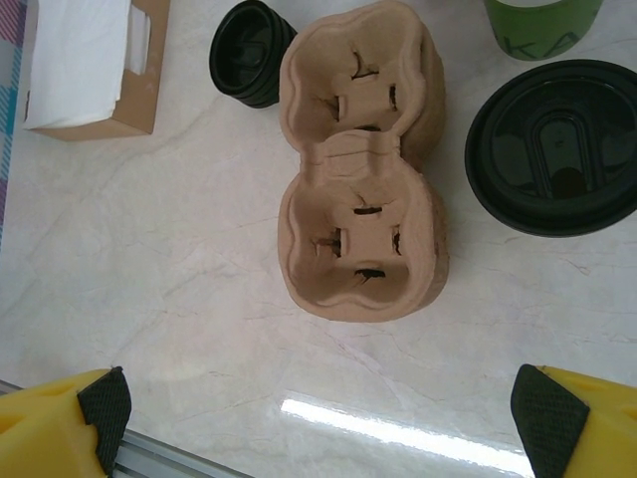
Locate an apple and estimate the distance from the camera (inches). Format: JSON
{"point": null, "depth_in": null}
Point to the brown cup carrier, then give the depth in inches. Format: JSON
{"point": [361, 159], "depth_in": 9.9}
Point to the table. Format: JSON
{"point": [179, 298]}
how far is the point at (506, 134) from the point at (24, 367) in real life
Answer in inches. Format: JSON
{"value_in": 28.9}
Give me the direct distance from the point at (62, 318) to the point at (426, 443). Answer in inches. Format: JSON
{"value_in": 20.9}
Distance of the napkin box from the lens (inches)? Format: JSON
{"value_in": 18.9}
